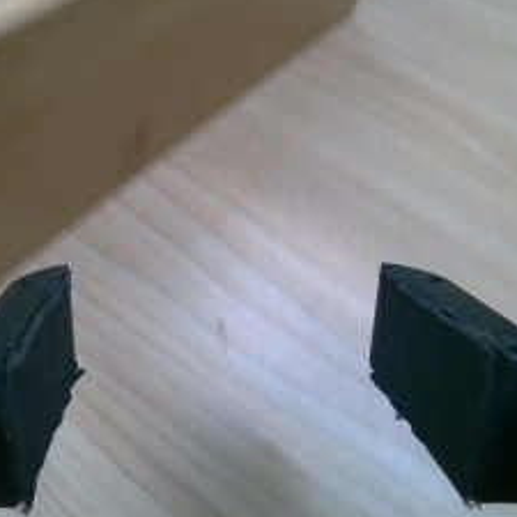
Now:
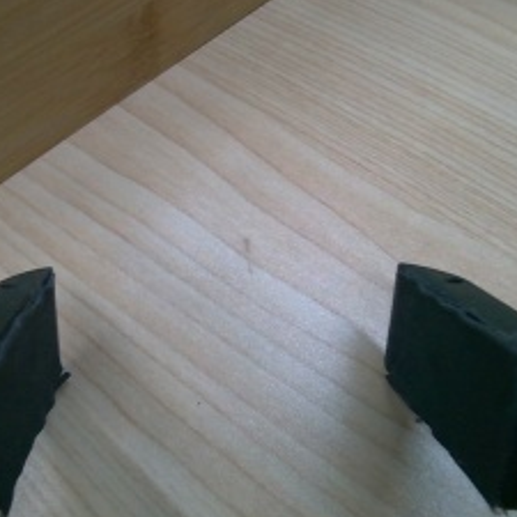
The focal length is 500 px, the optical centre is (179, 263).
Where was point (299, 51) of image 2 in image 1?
[262, 148]
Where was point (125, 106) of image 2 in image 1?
[117, 199]
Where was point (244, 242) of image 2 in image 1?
[218, 323]
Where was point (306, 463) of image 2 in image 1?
[268, 507]
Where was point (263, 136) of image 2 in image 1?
[232, 227]
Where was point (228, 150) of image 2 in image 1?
[204, 240]
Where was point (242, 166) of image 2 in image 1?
[215, 255]
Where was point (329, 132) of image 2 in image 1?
[287, 223]
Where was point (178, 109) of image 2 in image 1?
[161, 201]
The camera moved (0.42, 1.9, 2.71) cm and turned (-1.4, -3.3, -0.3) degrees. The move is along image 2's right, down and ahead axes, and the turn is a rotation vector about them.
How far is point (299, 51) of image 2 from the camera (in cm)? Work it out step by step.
Same point in image 1: (262, 148)
Lens distortion: small
With the camera's turn undone = (262, 148) rotated by (1.4, 3.3, 0.3) degrees = (293, 134)
Shift in y = 134 - 51 = 83 px
Pixels from centre = 134 - 263 = -129 px
Depth = (focal length * move down - pixels from centre * move ahead) / shift = (500 * 1.9 - (-129) * 2.71) / 83 = (950 - (-349.59)) / 83 = 1299.59 / 83 = 15.7 cm
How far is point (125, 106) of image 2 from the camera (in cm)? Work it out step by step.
Same point in image 1: (117, 199)
Lens distortion: small
With the camera's turn undone = (117, 199) rotated by (1.4, 3.3, 0.3) degrees = (146, 187)
Shift in y = 187 - 106 = 81 px
Pixels from centre = 187 - 263 = -76 px
Depth = (focal length * move down - pixels from centre * move ahead) / shift = (500 * 1.9 - (-76) * 2.71) / 81 = (950 - (-205.96)) / 81 = 1155.96 / 81 = 14.3 cm
